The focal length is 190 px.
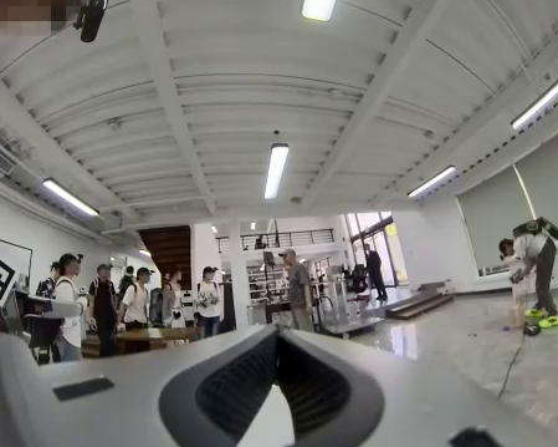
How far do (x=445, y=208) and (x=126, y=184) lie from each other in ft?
22.768

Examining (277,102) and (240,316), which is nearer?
(277,102)

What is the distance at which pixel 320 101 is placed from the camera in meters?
1.704

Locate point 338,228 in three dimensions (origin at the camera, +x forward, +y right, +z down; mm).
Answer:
(4990, 1653, 130)

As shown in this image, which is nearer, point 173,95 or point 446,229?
point 173,95

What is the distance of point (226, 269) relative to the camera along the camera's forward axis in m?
4.413

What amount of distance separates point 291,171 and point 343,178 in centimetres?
106.5

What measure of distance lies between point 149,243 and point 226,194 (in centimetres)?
274.1

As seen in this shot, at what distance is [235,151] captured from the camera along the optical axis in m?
2.301

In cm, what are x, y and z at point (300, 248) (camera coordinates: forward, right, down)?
(480.0, 55.6, 65.2)

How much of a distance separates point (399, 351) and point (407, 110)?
309.7 cm

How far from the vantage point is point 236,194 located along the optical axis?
124.52 inches

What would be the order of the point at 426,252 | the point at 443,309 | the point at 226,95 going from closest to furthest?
the point at 226,95, the point at 443,309, the point at 426,252

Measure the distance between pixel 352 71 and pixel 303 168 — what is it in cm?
161.0

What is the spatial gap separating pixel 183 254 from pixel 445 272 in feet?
22.934

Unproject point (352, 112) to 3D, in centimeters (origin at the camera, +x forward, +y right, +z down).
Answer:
(185.9, 82.5, -125.7)

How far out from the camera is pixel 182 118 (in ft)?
5.261

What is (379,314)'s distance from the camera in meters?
3.616

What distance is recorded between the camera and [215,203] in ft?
11.903

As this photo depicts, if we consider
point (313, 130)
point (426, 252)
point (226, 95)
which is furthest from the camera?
point (426, 252)

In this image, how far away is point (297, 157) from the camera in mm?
2582

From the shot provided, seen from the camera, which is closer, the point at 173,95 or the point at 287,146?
the point at 173,95

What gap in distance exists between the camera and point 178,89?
1.340m
